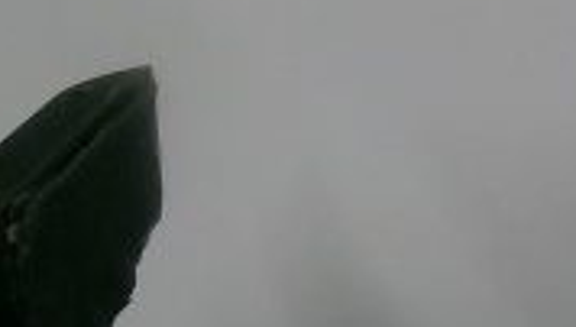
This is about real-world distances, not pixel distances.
Going straight from the point at column 467, row 309 to the point at column 69, row 296 covers 0.117 meters.
From the lens, the point at column 438, row 241 is about 0.183 meters away.
The estimated distance from the point at column 105, row 46 to the point at column 160, row 318 is 0.115 meters.
Straight-line distance, the point at column 72, row 8 to the point at column 338, row 273: 0.161 meters.
The distance from the camera to the point at column 105, row 46 is 0.259 meters.
Measured from the camera, the point at column 69, row 296 is 0.074 meters away.
Depth-wise, of the point at column 72, row 8 and the point at column 467, row 309, the nearer is the point at column 467, row 309.
